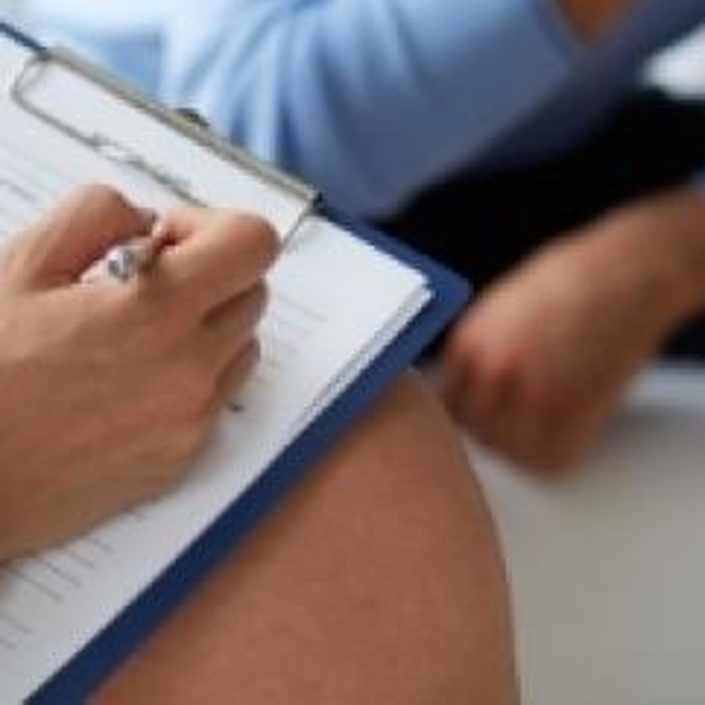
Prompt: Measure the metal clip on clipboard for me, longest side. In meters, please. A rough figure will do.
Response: 0.1 metres

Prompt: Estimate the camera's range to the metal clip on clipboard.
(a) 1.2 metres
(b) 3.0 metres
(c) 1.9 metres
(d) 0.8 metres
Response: (a)

